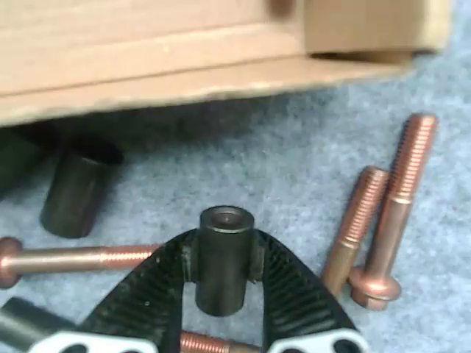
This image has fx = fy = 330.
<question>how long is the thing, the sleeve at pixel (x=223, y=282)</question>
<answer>40 millimetres</answer>
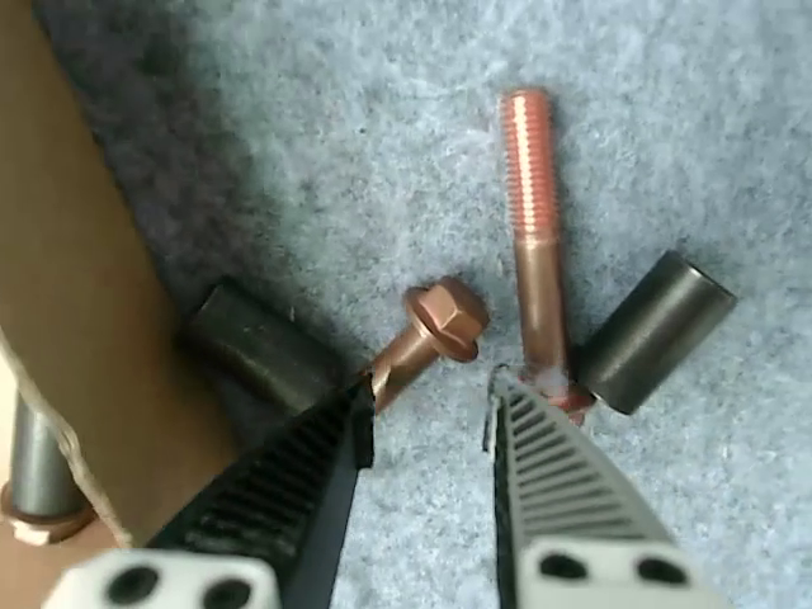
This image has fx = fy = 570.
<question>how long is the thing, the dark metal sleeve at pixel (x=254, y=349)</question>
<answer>32 millimetres</answer>
